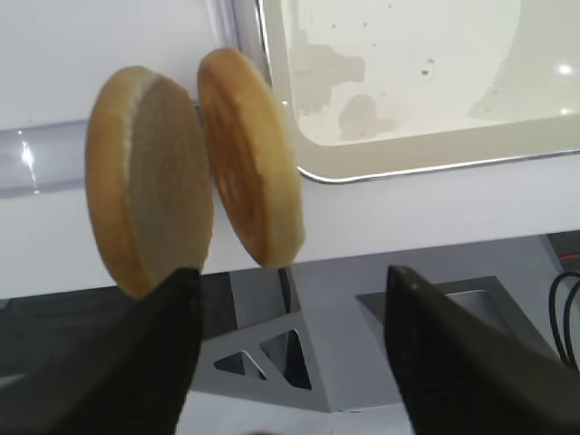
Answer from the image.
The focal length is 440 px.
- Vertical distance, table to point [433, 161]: 2.2 centimetres.
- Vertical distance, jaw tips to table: 11.9 centimetres.
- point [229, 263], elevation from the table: 0.0 centimetres.
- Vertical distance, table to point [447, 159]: 2.1 centimetres.
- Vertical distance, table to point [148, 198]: 8.0 centimetres.
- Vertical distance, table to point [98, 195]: 9.2 centimetres.
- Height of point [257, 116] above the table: 7.5 centimetres.
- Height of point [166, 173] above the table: 6.2 centimetres.
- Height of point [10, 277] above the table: 0.0 centimetres.
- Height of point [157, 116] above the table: 5.7 centimetres.
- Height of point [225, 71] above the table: 5.6 centimetres.
